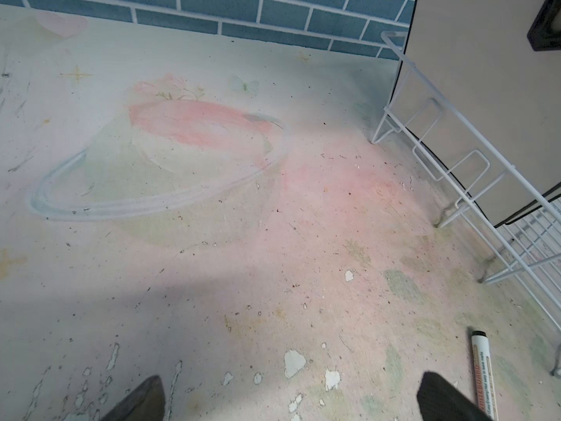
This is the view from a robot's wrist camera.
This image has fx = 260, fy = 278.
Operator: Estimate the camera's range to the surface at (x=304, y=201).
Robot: 30.6 centimetres.
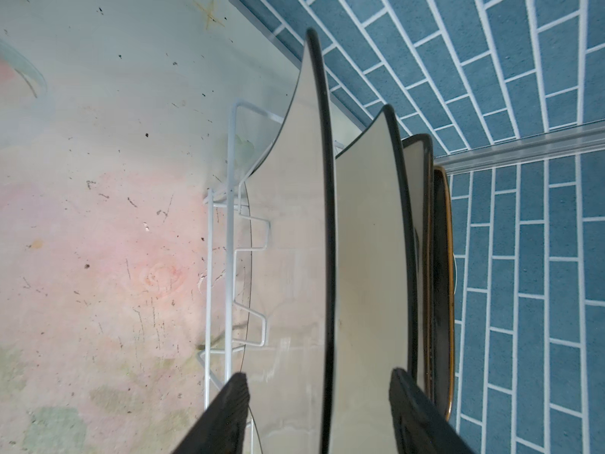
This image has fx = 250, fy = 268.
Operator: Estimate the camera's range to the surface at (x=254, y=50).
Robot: 34.0 centimetres.
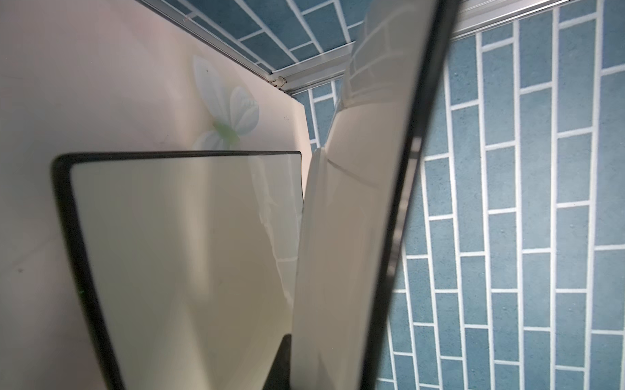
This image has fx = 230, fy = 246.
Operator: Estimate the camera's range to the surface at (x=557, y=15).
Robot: 31.0 centimetres.
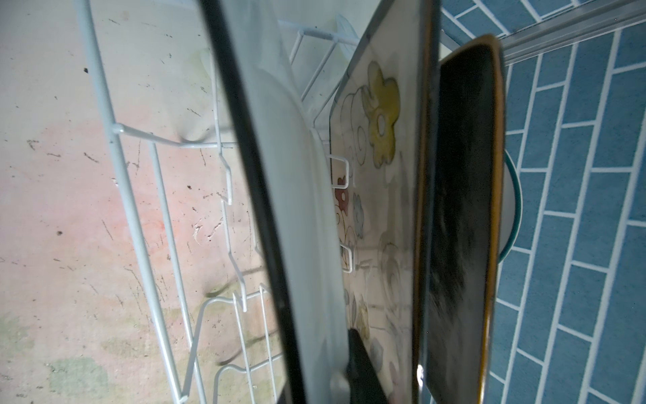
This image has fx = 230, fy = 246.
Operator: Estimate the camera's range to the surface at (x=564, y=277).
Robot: 34.1 centimetres.
